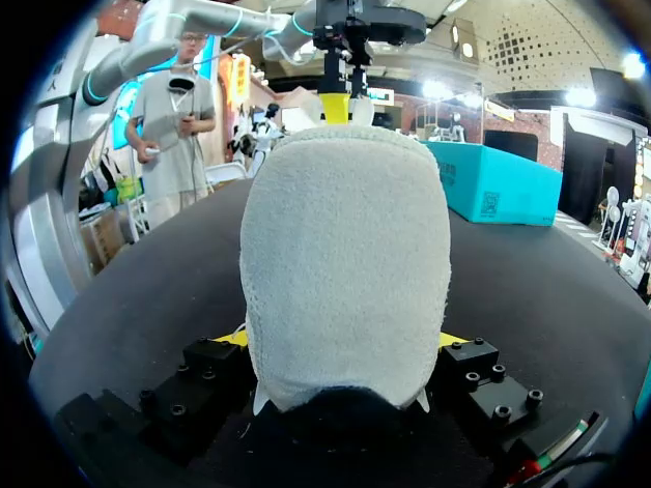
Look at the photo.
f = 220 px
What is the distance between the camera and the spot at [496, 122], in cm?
376.0 cm or so.
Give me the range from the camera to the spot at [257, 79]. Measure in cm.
The camera is 440.2 cm from the spot at [257, 79].
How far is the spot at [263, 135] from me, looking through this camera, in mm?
About 2725 mm from the camera.
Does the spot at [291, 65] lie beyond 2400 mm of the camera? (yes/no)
yes
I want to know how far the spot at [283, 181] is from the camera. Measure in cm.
Its depth is about 5.7 cm.
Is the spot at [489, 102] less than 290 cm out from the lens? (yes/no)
no
